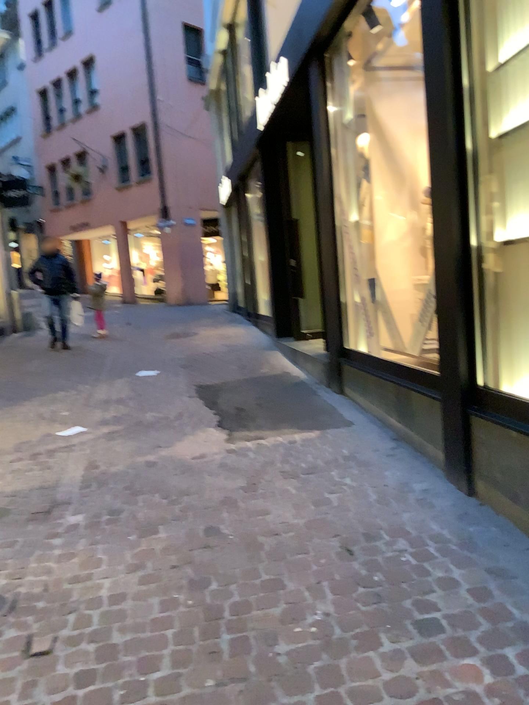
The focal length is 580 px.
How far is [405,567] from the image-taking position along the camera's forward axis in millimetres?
2312

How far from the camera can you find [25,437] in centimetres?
477

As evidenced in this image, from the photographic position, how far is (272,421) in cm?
445

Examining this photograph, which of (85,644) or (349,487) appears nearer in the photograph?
(85,644)

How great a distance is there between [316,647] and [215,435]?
2.48 meters

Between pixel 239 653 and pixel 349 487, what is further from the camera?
pixel 349 487

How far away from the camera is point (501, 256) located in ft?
9.06

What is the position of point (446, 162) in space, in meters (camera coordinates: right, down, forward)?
(0.87, -0.87, 2.77)

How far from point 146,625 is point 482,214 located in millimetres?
2329

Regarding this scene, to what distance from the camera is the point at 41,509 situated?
3.25 meters

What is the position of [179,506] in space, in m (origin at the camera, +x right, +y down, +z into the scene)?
(-0.45, 0.87, 3.11)

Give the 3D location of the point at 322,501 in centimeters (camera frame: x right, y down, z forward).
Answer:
(31, 81, 301)

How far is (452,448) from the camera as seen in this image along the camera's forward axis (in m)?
2.88

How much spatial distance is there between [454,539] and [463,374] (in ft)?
2.52

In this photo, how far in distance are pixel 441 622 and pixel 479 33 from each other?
103 inches

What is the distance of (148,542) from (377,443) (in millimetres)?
1743

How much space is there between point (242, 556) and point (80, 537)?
88 cm

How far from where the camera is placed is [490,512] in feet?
9.03

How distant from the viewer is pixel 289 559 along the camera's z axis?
2.47 metres

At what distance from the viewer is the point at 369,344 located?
460 centimetres

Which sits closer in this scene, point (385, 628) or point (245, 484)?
point (385, 628)
